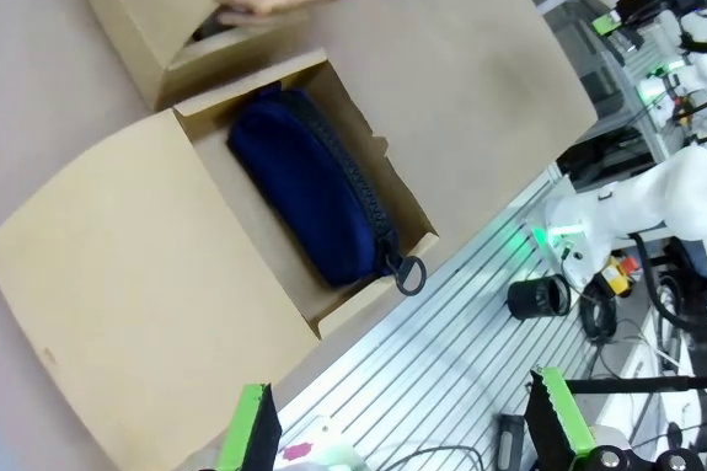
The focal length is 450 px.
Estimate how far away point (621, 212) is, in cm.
80.8
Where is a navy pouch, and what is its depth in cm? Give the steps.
Location: (283, 139)
Opposite edges: (254, 100), (379, 276)
Apparent size = √((379 − 254)² + (276 − 100)²) = 216 px
Physical size ≈ 21.9 cm
Distance = focal length × physical size / apparent size = 450 × 21.9 / 216 = 45.6 cm
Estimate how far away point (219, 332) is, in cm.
33.7
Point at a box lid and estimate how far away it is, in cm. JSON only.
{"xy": [127, 268], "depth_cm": 30.4}
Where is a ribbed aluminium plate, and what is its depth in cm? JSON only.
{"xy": [430, 378], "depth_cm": 73.4}
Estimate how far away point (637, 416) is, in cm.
93.8
